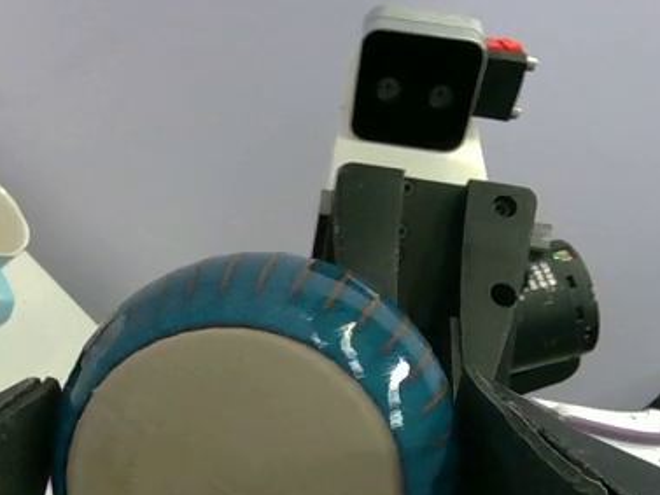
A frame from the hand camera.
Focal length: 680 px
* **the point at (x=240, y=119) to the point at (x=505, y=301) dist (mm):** 505
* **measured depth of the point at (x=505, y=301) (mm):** 207
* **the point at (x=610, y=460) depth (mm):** 94
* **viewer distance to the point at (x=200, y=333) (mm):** 120
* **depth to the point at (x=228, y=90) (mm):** 664
